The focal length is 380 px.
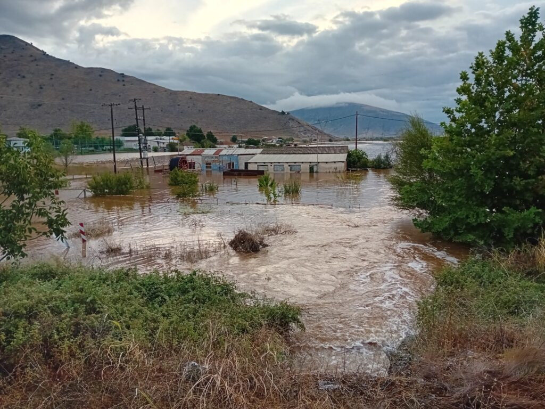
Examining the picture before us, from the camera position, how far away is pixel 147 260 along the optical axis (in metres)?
13.3

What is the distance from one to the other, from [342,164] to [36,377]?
47.7 metres

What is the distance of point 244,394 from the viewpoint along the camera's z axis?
13.8 feet

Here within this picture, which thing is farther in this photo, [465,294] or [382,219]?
[382,219]

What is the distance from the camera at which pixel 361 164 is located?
53812 millimetres

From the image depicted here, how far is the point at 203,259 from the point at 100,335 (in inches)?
313

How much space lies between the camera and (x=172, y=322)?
6.26m

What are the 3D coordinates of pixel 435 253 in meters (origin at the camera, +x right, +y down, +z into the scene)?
(6.10, 1.84, 14.38)

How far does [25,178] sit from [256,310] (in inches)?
220

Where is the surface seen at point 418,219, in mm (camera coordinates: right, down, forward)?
(6657, 667, 17516)

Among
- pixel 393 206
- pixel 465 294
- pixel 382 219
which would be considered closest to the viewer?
pixel 465 294

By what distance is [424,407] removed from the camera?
417 centimetres

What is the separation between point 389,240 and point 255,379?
12896 millimetres

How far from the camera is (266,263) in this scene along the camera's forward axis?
12.8m

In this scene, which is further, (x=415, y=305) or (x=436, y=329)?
(x=415, y=305)

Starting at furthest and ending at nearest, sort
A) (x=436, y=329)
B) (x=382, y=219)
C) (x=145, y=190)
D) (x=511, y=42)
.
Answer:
(x=145, y=190), (x=382, y=219), (x=511, y=42), (x=436, y=329)

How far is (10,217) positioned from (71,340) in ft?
14.9

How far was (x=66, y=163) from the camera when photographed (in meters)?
48.2

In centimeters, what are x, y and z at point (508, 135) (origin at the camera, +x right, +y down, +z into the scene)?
(742, -217, 1208)

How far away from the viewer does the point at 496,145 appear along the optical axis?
12227mm

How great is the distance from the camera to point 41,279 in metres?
8.49

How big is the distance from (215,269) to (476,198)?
9.27 m

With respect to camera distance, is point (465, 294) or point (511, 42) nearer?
point (465, 294)
